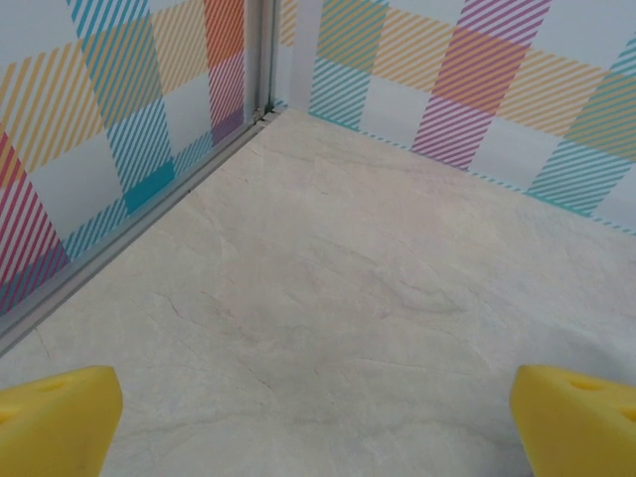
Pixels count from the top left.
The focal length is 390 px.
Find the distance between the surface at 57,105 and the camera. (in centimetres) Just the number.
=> 33.2
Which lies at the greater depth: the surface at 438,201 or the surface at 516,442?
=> surface at 438,201
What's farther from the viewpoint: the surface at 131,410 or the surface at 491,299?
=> surface at 491,299
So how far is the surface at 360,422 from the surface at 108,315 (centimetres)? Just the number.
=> 23.0
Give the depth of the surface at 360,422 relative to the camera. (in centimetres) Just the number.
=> 30.2
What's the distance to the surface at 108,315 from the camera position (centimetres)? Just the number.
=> 33.6
